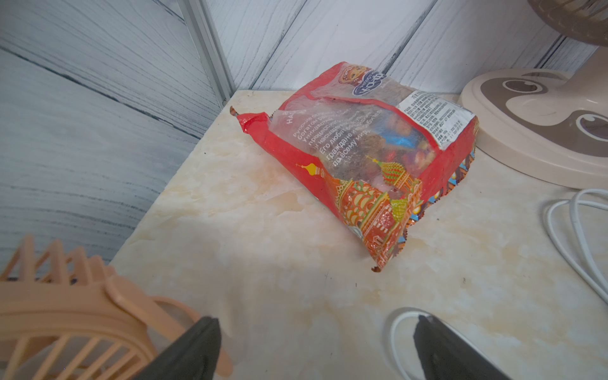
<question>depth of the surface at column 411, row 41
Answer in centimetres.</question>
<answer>32.0 cm.</answer>
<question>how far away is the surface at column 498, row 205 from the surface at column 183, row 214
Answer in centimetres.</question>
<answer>30.9 cm.</answer>
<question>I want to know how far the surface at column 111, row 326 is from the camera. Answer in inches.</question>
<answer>3.1 in.</answer>
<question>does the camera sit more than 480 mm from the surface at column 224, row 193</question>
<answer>No.</answer>
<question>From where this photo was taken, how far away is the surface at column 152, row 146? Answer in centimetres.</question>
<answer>28.2 cm.</answer>
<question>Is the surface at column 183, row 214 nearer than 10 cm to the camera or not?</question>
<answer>No.</answer>
